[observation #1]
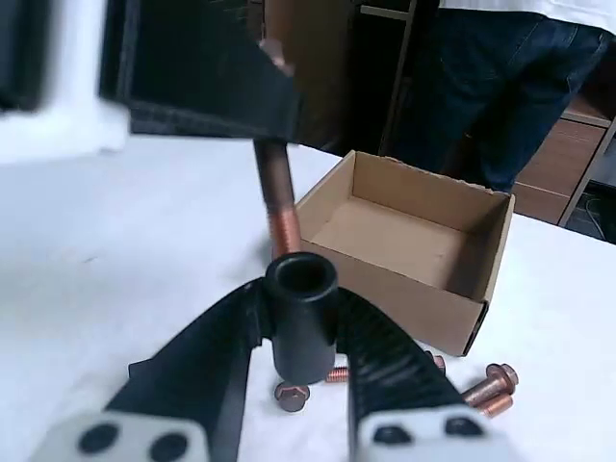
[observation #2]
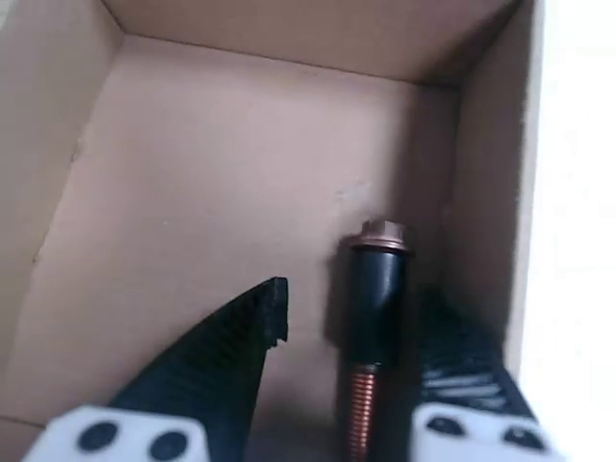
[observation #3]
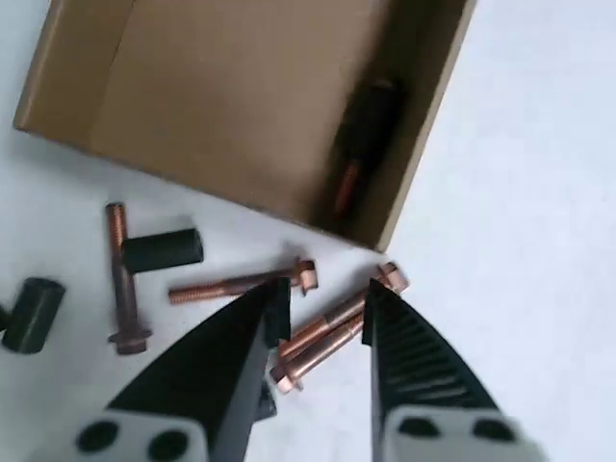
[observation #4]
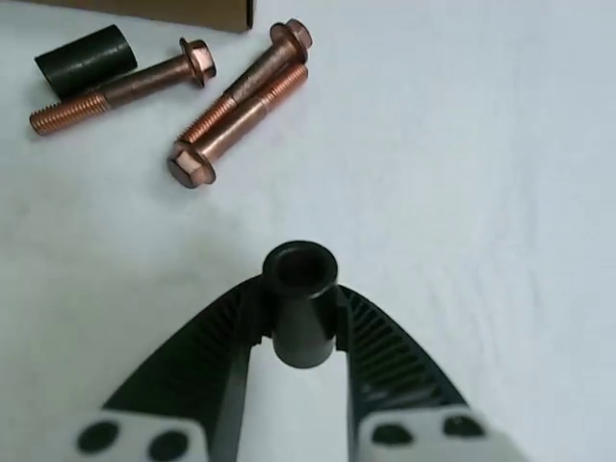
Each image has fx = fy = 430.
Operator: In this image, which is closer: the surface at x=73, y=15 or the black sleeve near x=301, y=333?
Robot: Measured from the camera, the closer of the surface at x=73, y=15 and the black sleeve near x=301, y=333 is the black sleeve near x=301, y=333.
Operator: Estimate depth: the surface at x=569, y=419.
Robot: The camera sees the surface at x=569, y=419 at a depth of 6.4 in.
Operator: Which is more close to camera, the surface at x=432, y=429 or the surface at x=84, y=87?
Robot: Weighing the surface at x=432, y=429 against the surface at x=84, y=87 for camera distance, the nearer is the surface at x=432, y=429.
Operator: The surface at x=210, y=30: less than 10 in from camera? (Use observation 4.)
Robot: yep
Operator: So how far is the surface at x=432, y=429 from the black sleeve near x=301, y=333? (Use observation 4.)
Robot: A straight line from the surface at x=432, y=429 to the black sleeve near x=301, y=333 would be 1.9 in long.
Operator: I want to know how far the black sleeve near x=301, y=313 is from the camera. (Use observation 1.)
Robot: From where the picture was taken, the black sleeve near x=301, y=313 is about 4.5 in away.
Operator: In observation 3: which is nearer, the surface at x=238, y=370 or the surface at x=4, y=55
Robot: Comparing the surface at x=238, y=370 with the surface at x=4, y=55, the nearer to the camera is the surface at x=238, y=370.
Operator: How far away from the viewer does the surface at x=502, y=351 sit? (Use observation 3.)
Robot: In camera coordinates, the surface at x=502, y=351 has a depth of 9.0 in.
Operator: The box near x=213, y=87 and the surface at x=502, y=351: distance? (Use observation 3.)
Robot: A straight line from the box near x=213, y=87 to the surface at x=502, y=351 would be 7.9 in long.
